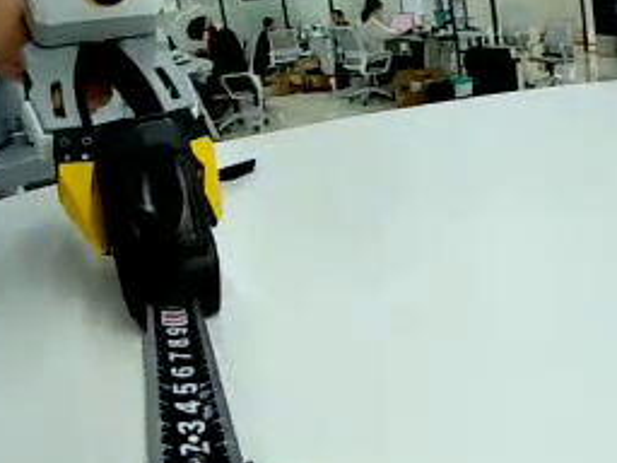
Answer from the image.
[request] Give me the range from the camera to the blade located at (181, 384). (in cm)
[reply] 15.5 centimetres
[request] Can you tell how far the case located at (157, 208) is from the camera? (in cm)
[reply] 20.1 centimetres
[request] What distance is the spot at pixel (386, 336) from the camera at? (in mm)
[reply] 190 millimetres
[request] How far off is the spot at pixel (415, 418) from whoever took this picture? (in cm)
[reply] 14.7 centimetres
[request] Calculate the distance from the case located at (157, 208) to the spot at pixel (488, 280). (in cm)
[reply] 14.7 centimetres
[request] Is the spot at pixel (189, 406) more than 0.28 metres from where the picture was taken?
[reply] No
